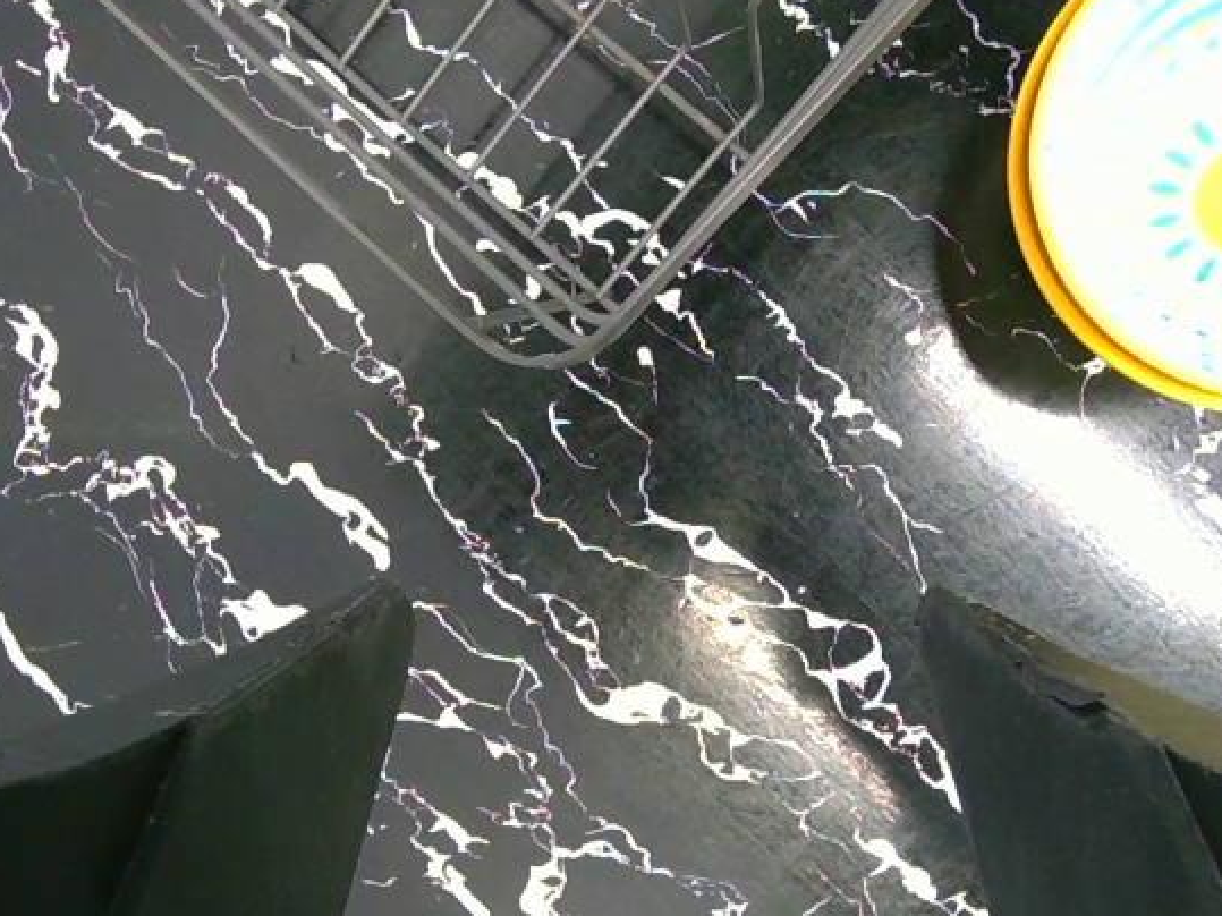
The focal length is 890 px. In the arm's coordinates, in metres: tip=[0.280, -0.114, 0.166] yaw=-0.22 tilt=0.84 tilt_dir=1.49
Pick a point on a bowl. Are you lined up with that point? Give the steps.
Bowl: pixel (1220, 187)
Going straight down, the gripper lands at: (743, 530)
Gap right in the image ≈ 0.132 m
Gap up in the image ≈ 0.099 m
Image right, in the arm's axes = (cos(yaw), sin(yaw)) = (cos(-0.22), sin(-0.22)) = (0.976, -0.218)
Image up, in the arm's axes = (-sin(yaw), cos(yaw)) = (0.218, 0.976)
Move = gap right · image right + gap up · image up = 0.132 · (0.976, -0.218) + 0.099 · (0.218, 0.976) = (0.150, 0.068) m
Goal = tip + move = (0.280, -0.114) + (0.150, 0.068) = (0.430, -0.046) m
Length of the move = √(0.150² + 0.068²) = 0.165 m
Lined up (within 0.02 m)? 0.165 ≥ 0.02, so no
